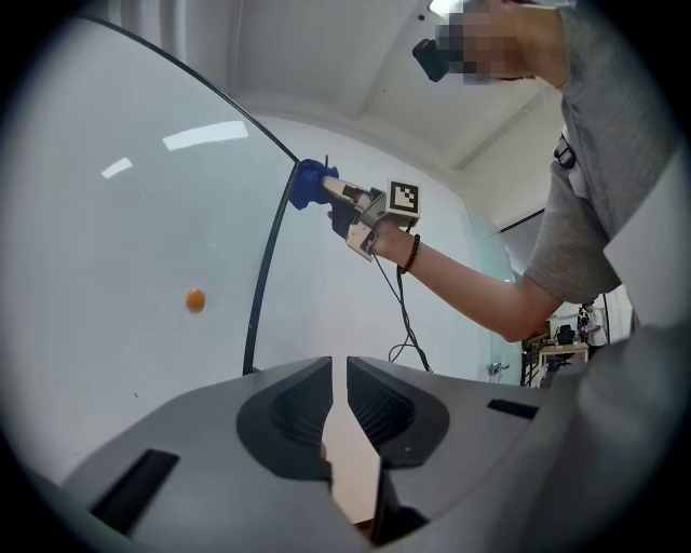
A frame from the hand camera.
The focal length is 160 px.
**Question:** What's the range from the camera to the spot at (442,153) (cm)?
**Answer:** 160.0

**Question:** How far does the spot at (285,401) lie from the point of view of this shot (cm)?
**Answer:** 5.9

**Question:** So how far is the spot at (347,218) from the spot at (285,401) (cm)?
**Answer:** 32.7

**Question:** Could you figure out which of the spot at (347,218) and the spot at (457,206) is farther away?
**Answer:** spot at (457,206)

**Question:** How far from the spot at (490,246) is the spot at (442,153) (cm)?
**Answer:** 133.6

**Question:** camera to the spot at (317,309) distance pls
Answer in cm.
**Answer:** 62.9

